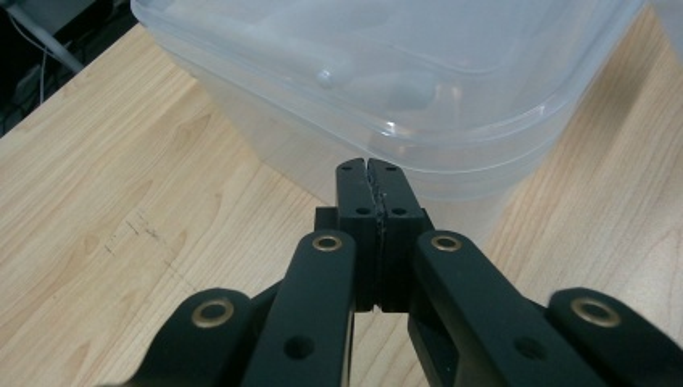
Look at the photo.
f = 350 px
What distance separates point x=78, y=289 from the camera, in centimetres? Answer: Close to 22.3 cm.
